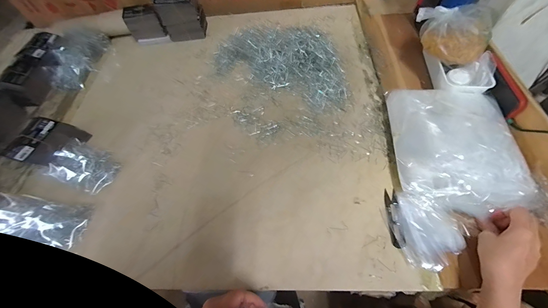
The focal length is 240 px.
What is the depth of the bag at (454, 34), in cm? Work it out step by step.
Endpoints: (415, 20), (492, 20)
True size: about 16.2 cm
Size in pixels = 492 - 415 = 77 px
Depth = focal length * true size / size in pixels = 240 * 16.2 / 77 = 50.5 cm
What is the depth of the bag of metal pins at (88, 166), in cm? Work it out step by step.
Endpoints: (52, 153), (113, 180)
True size: about 14.4 cm
Size in pixels = sqrt((113 - 52)^2 + (180 - 153)^2) = 67 px
Depth = focal length * true size / size in pixels = 240 * 14.4 / 67 = 51.6 cm
